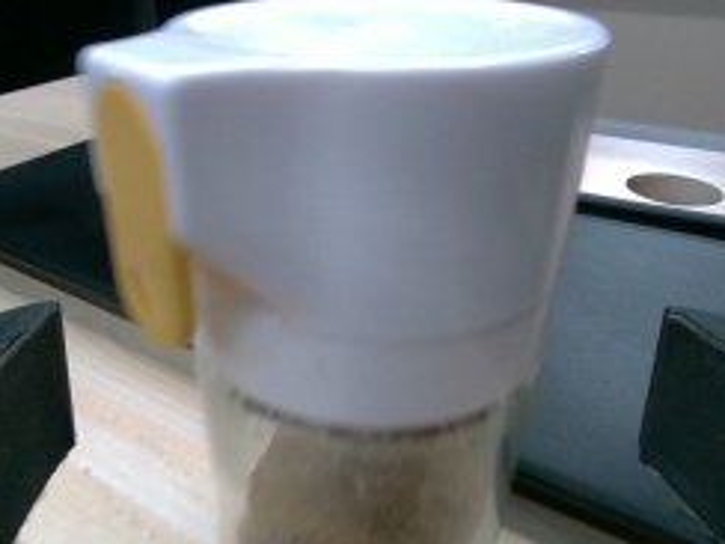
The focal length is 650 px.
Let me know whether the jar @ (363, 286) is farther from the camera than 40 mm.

Yes

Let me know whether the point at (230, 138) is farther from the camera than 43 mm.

Yes

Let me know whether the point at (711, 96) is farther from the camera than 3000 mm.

No

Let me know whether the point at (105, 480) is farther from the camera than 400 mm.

No

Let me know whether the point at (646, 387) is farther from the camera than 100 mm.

Yes

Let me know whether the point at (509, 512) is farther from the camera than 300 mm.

No

